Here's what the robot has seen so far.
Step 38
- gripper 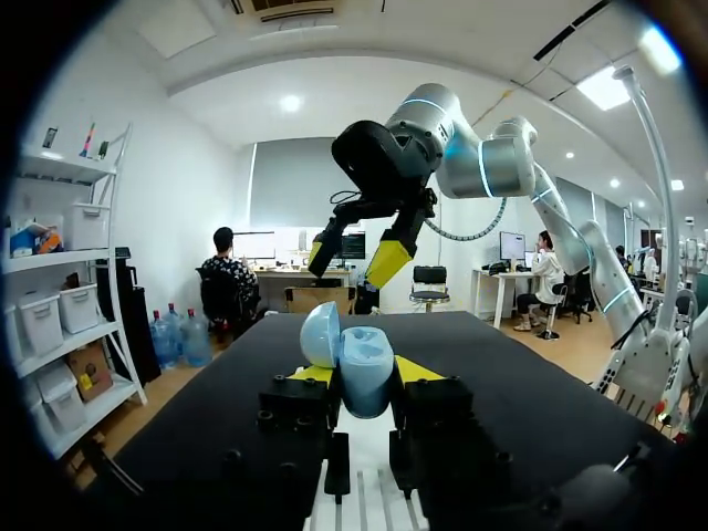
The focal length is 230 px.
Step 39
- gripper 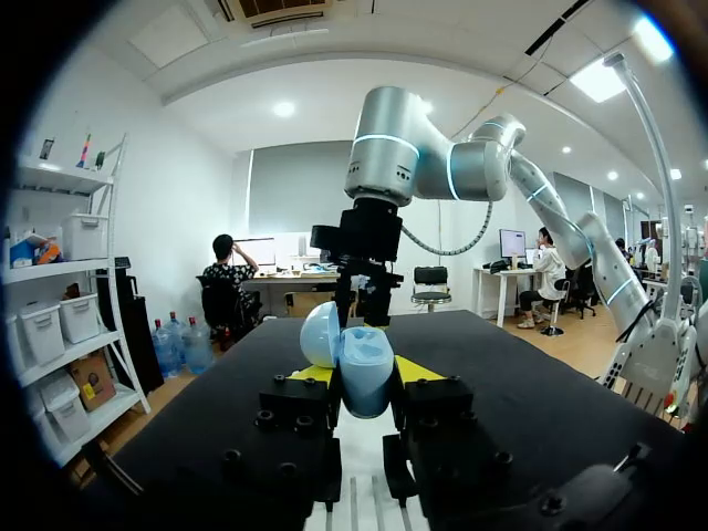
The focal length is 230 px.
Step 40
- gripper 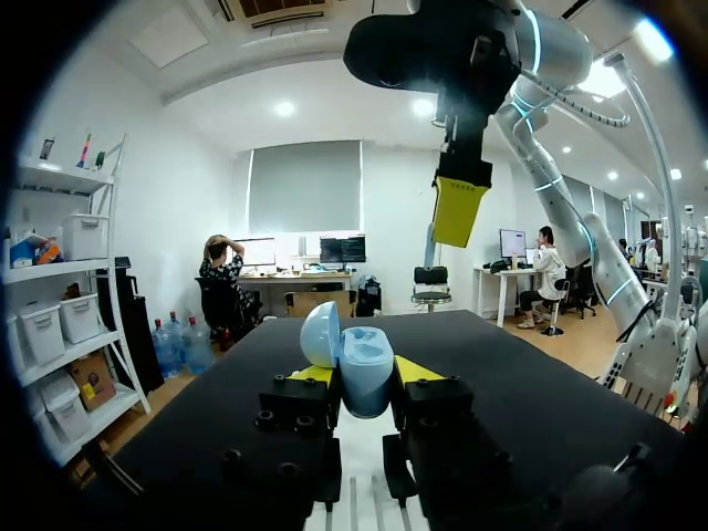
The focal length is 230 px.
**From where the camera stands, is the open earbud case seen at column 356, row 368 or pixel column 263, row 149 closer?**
the open earbud case seen at column 356, row 368

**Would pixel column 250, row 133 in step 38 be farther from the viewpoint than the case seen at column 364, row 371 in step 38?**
yep

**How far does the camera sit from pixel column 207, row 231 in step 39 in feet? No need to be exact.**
7 feet

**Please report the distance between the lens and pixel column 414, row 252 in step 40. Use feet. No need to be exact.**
10 feet

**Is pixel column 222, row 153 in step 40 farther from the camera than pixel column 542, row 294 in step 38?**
yep

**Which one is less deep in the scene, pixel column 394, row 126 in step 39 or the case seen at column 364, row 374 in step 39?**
the case seen at column 364, row 374 in step 39

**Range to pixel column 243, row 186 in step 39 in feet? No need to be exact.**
9 feet

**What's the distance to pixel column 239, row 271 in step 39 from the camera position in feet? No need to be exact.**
6 feet

